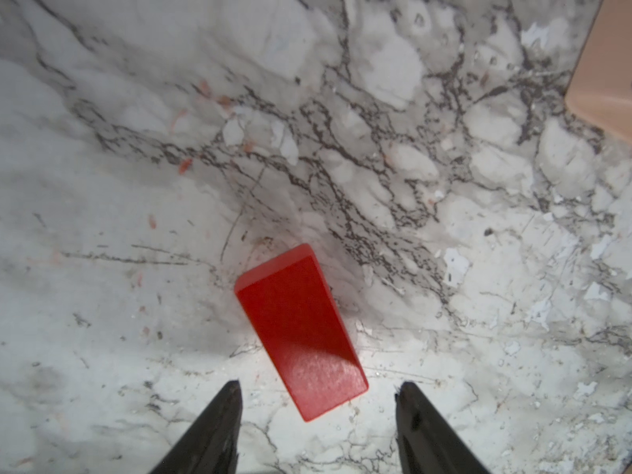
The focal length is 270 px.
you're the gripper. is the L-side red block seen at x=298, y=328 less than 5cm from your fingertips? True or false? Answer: true
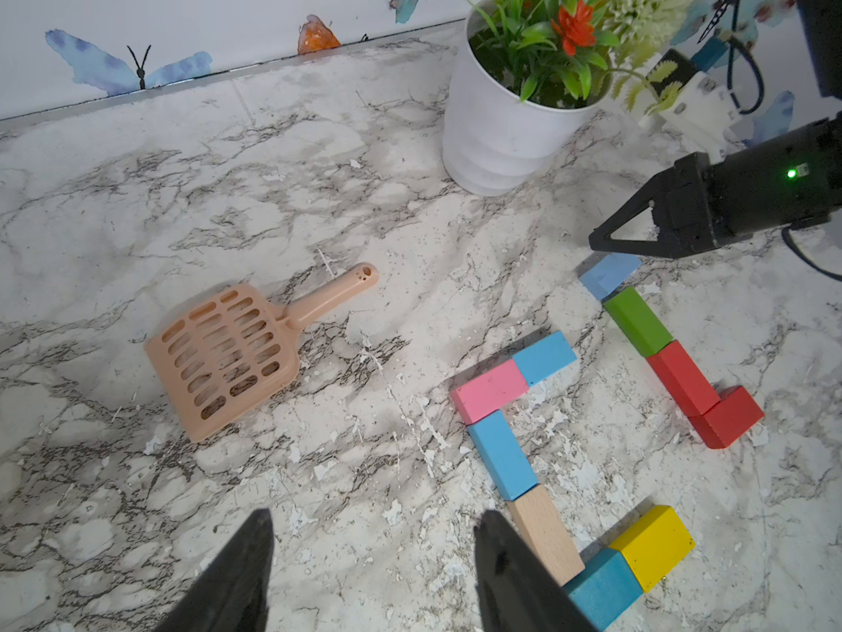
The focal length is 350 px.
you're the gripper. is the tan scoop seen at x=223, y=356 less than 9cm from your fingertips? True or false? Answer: false
